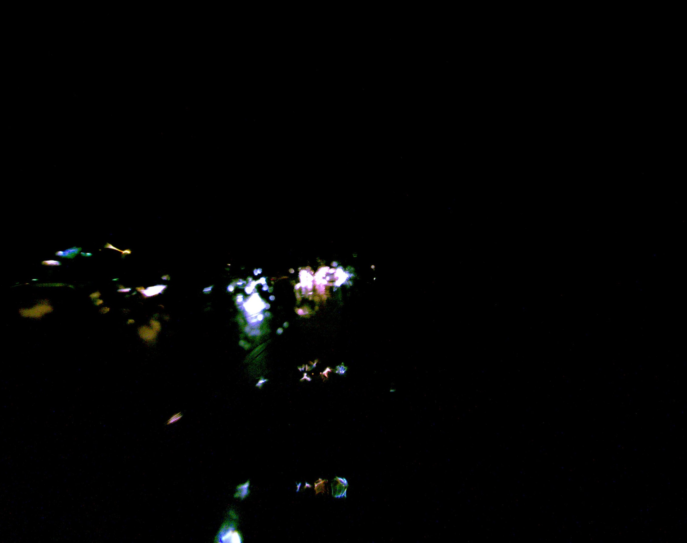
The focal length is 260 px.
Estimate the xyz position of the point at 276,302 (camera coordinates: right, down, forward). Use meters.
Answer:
(-3.95, 1.74, 14.02)

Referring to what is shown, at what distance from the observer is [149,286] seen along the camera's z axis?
10540 millimetres

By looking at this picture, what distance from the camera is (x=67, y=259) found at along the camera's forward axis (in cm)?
2524

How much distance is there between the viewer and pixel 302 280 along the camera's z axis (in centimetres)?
4293

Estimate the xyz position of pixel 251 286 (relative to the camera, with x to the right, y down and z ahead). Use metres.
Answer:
(-7.82, 1.29, 20.68)

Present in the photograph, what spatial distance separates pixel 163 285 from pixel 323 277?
48422 mm

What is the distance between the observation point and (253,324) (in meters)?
7.72

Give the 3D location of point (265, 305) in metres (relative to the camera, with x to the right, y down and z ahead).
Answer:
(-3.91, 1.66, 12.12)

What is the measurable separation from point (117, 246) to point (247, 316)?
4656cm

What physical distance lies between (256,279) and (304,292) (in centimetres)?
472

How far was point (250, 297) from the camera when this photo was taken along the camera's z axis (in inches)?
665

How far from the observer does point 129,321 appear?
10219 millimetres

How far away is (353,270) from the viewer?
4071cm

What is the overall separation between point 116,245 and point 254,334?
4914 cm

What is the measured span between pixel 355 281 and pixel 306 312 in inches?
1203

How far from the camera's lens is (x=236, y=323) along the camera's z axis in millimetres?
8080

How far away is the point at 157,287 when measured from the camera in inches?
419

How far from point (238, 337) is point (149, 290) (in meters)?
7.07
